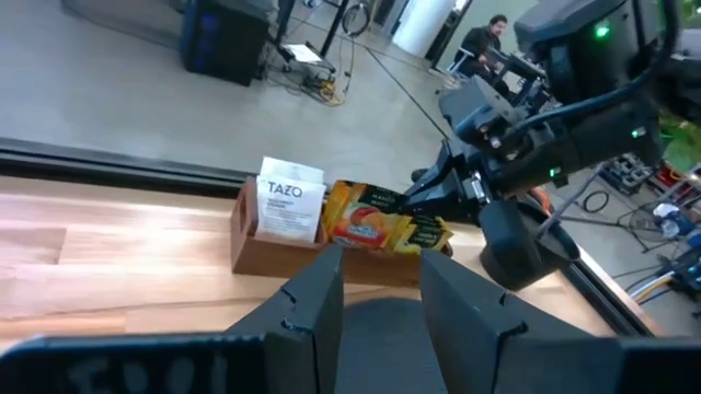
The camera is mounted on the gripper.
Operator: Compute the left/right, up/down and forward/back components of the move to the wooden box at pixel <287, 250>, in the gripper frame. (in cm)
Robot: Measured from the fingertips in the gripper frame, the wooden box at pixel <287, 250> lies 7.4 centimetres left, 10.6 centimetres down and 20.7 centimetres forward.
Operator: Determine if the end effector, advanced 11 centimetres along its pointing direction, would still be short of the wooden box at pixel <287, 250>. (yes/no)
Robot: Yes.
